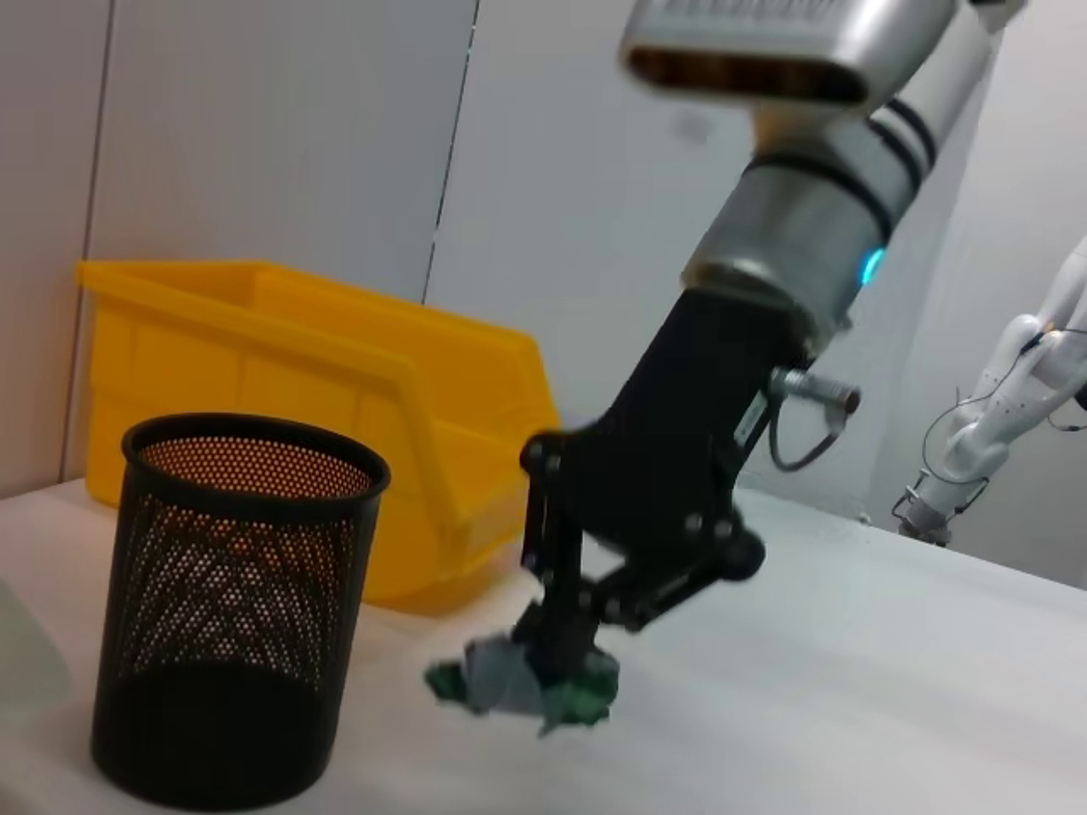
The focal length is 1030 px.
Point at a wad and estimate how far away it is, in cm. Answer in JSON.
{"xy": [518, 680], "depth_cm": 33.0}
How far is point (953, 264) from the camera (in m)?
2.286
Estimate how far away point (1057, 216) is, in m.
2.202
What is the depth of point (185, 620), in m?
0.308
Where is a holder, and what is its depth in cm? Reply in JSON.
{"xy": [231, 603], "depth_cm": 30.7}
